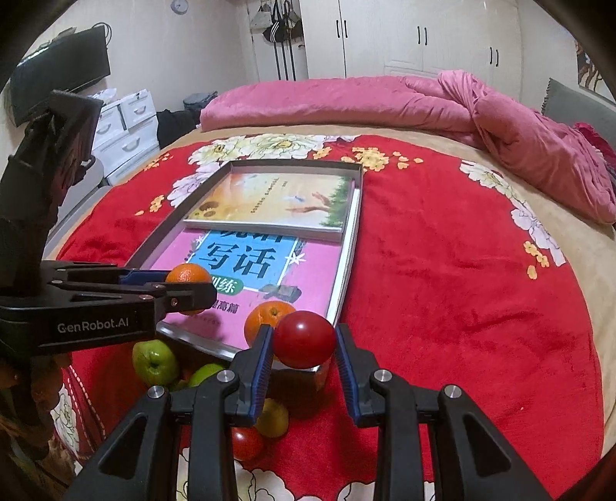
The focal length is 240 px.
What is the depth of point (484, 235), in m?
0.219
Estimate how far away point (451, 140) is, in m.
0.504
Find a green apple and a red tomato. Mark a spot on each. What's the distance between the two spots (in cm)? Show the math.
Green apple: at (154, 362), depth ≈ 13.6 cm
Red tomato: at (304, 338), depth ≈ 10.3 cm
Difference across the image ≈ 11.5 cm
Depth difference = 13.6 - 10.3 = 3.3 cm
Total distance = √(difference across the image² + depth difference²) = √(11.5² + 3.3²) = 12.0 cm
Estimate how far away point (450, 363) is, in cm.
14.5
